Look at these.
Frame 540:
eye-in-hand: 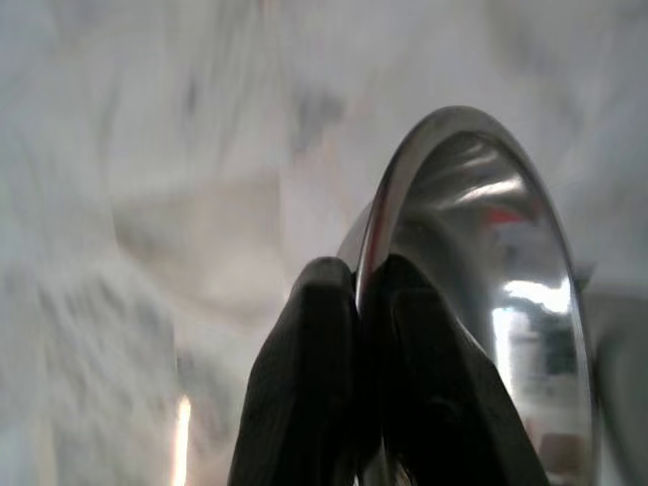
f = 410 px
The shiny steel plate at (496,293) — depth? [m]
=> 0.189 metres
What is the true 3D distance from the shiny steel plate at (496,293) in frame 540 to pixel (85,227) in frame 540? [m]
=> 0.867 metres
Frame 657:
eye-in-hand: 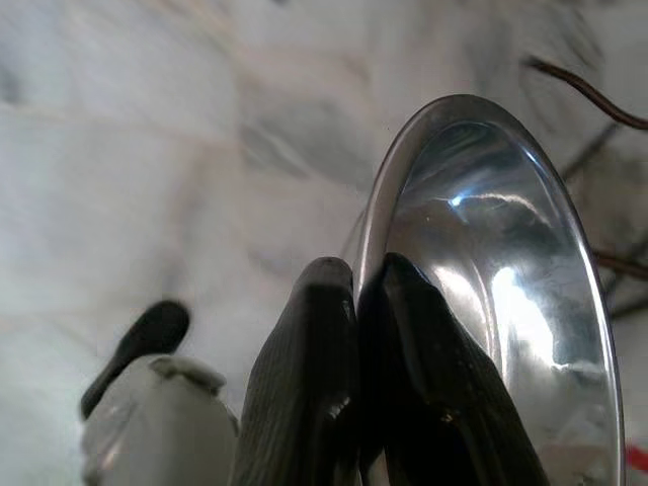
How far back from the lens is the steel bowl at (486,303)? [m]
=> 0.183 metres
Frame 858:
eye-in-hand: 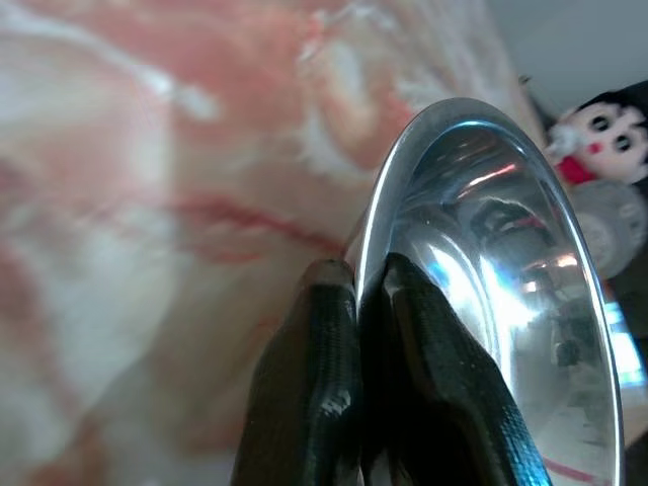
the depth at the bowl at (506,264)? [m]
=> 0.191 metres
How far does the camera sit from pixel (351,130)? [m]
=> 0.217 metres
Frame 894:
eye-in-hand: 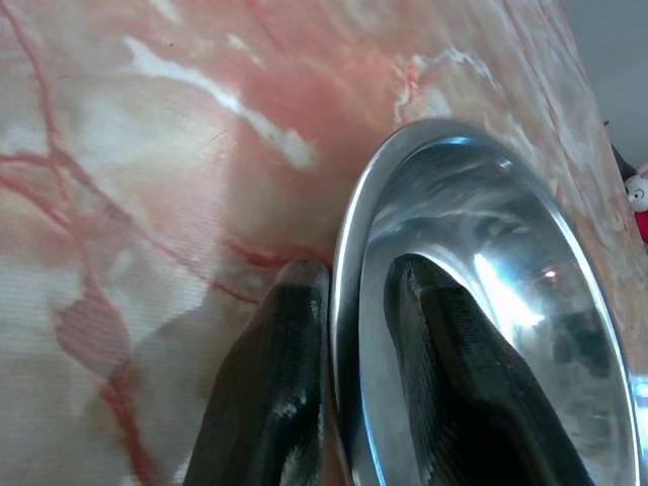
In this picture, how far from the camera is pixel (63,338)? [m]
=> 0.090 metres
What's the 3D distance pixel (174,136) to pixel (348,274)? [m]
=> 0.072 metres
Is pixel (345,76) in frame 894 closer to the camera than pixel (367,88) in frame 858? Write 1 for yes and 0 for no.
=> 1
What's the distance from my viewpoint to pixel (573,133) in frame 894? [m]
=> 0.438 metres
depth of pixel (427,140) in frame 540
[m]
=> 0.118 metres
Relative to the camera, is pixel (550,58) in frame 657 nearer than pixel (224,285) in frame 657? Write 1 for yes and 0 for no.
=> 0
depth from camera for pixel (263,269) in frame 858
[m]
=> 0.142 metres
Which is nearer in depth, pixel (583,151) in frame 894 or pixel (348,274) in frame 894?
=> pixel (348,274) in frame 894
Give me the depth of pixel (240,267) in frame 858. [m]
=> 0.135 metres
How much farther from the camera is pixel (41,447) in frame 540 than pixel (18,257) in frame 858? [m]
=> 0.841 metres
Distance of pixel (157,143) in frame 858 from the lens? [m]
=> 0.133 metres
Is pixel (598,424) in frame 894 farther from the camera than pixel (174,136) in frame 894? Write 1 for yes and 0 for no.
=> 1
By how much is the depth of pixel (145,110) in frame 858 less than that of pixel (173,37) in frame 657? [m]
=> 0.515 metres
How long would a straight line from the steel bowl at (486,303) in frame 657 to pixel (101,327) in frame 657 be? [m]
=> 0.584 metres
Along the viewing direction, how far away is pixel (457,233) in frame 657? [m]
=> 0.173 metres
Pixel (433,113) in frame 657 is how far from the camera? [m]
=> 0.116 metres
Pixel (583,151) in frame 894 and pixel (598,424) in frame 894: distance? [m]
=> 0.360 metres
